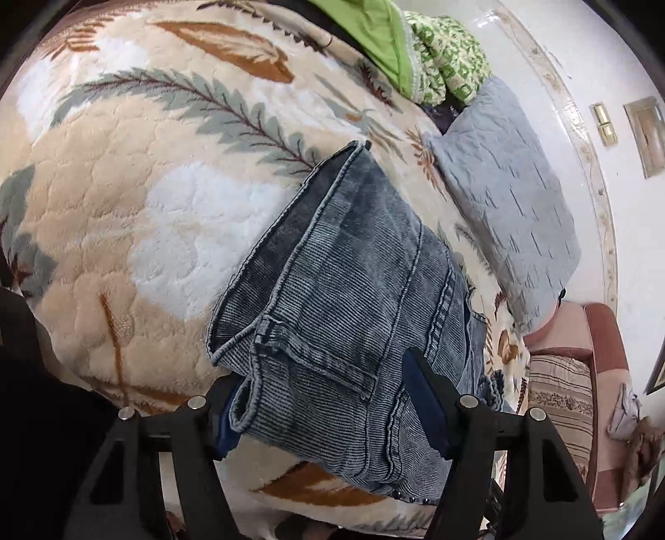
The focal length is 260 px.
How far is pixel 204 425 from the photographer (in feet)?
0.21

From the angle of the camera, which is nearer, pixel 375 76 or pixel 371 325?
pixel 371 325

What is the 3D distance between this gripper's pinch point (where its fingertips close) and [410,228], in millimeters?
91

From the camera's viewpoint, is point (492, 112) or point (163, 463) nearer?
point (163, 463)

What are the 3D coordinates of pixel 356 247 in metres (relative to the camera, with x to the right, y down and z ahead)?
(0.013, -0.020, 0.131)

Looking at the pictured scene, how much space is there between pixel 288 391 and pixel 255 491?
0.305 feet

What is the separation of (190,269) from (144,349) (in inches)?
1.70

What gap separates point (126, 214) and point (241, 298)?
7.1 cm

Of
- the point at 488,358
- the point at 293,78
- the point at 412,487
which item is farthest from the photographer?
the point at 488,358

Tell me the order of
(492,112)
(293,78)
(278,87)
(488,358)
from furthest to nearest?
(492,112) → (488,358) → (293,78) → (278,87)

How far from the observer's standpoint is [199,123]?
0.389 ft

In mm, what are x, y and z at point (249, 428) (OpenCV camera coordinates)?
(-28, 48, 74)

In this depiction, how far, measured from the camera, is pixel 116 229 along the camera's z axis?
8.4 cm

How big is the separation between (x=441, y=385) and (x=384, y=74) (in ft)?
1.82

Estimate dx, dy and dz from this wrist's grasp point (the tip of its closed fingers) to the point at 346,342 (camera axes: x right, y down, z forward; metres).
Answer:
(0.007, -0.008, -0.012)

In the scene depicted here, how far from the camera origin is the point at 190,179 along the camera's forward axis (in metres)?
0.11

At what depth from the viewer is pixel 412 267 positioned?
5.92 inches

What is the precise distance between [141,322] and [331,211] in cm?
10.7

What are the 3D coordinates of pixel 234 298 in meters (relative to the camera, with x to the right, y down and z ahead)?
(-0.044, 0.006, 0.110)

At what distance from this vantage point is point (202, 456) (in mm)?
51

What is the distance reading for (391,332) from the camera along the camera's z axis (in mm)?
134

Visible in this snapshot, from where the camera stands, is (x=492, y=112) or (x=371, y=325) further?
(x=492, y=112)

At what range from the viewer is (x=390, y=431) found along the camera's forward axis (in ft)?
0.40

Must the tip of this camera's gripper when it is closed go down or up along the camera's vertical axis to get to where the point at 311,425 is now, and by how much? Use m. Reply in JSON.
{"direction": "down", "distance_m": 0.022}

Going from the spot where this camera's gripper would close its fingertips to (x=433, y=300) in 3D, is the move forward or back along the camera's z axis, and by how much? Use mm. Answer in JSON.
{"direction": "forward", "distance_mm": 26}

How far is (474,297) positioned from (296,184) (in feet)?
1.22

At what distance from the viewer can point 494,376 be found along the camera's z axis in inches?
11.28
